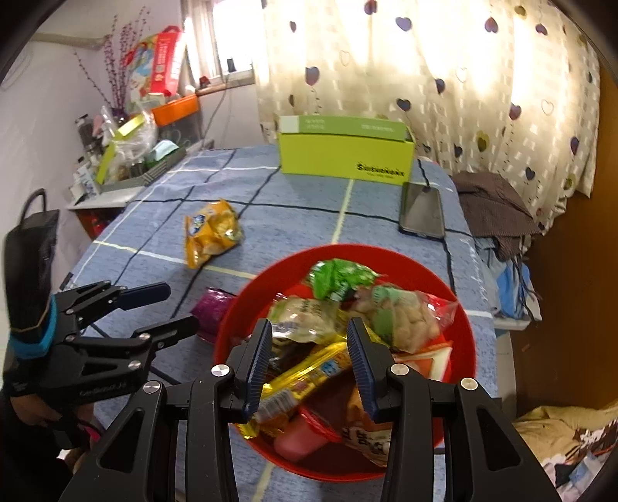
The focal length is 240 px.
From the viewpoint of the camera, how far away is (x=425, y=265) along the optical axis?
0.933 ft

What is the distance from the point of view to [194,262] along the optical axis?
0.289 meters

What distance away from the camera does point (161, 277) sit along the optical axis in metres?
0.303

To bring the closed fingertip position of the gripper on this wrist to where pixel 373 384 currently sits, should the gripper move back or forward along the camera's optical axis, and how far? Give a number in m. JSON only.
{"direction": "back", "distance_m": 0.058}

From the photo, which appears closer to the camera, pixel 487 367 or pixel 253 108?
pixel 487 367

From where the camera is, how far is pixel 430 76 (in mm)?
456

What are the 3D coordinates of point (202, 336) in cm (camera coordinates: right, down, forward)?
(-11.0, 7.6, 22.0)

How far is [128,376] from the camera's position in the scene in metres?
0.092

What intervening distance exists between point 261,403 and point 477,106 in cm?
87.9

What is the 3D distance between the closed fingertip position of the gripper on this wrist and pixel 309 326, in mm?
66

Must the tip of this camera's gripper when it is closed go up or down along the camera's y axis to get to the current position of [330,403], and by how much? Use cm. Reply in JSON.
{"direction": "down", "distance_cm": 7.7}

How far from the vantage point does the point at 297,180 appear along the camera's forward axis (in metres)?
0.462

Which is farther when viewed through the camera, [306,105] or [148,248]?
[306,105]

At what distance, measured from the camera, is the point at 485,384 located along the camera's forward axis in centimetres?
17.0

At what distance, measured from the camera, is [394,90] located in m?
0.532

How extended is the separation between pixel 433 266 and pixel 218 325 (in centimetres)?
26.8

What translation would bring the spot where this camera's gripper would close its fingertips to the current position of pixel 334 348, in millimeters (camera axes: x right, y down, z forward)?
(19, 30, 45)

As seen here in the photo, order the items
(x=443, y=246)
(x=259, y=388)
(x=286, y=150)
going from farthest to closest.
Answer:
(x=286, y=150), (x=443, y=246), (x=259, y=388)

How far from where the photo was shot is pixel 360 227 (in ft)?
1.128

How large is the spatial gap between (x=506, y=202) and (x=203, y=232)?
2.246 feet

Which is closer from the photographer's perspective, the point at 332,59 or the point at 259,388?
the point at 259,388

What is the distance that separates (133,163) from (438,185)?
869 mm

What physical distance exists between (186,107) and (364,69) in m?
0.650

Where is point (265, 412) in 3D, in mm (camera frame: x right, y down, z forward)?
(-28, 101, 135)

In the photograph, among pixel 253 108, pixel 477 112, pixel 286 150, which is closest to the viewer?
pixel 286 150

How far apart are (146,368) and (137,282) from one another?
256 mm

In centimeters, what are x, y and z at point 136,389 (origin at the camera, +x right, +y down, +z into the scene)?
(-9.9, 7.3, 9.6)
